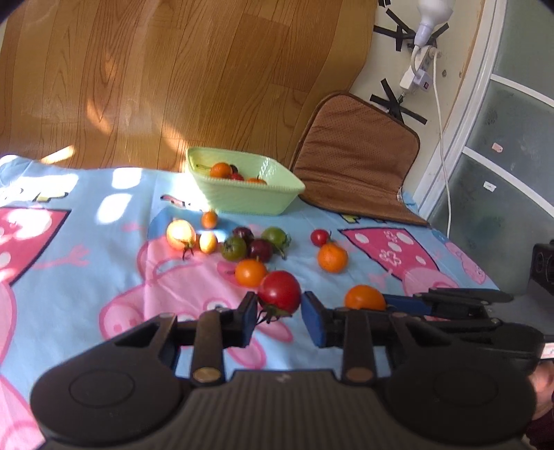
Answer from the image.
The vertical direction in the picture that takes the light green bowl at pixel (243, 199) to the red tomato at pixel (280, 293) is down.
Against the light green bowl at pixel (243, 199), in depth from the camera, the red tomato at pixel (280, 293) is closer.
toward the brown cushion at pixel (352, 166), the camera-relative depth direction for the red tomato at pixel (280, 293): farther
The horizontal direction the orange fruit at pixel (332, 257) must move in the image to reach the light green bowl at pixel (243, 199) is left.
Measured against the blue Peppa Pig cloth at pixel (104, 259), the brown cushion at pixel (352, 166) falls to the right in the image.
